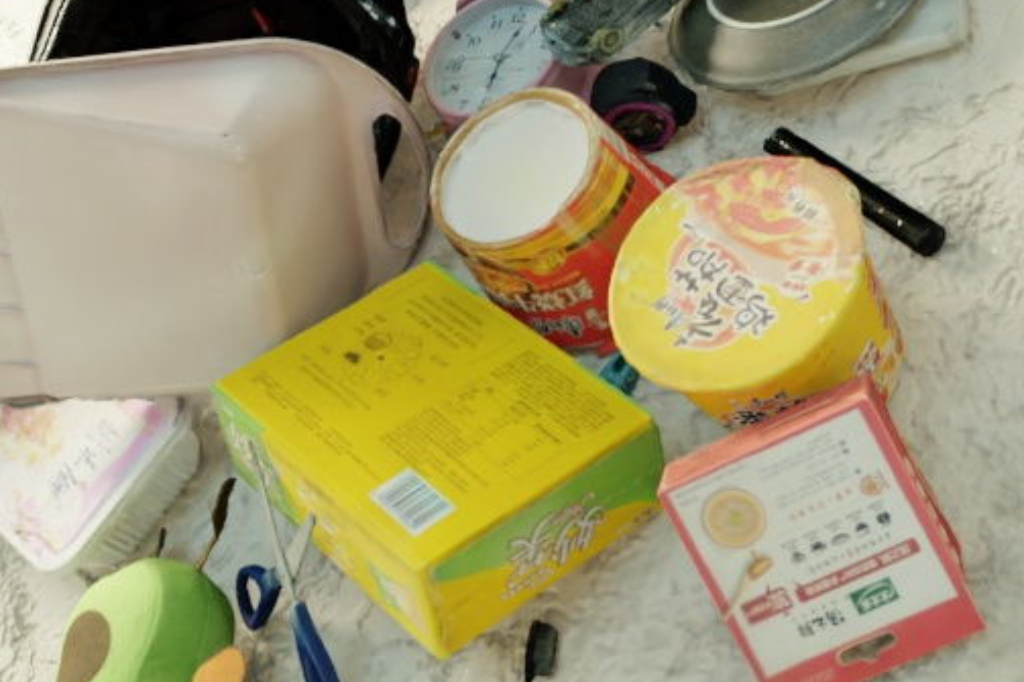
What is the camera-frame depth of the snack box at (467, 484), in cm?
101.6
